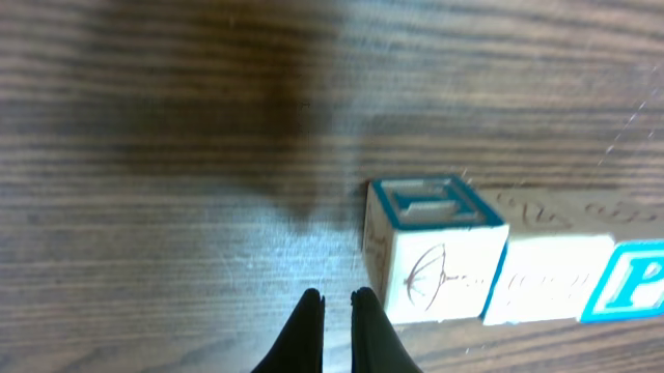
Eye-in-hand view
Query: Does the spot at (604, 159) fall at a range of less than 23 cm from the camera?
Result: Yes.
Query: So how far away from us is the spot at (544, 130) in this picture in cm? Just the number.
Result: 10.3
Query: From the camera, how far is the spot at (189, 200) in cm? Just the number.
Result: 10.0
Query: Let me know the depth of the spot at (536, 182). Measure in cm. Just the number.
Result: 11.2
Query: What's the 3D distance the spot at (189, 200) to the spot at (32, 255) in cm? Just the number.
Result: 5.2
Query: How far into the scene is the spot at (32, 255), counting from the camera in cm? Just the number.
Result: 10.2
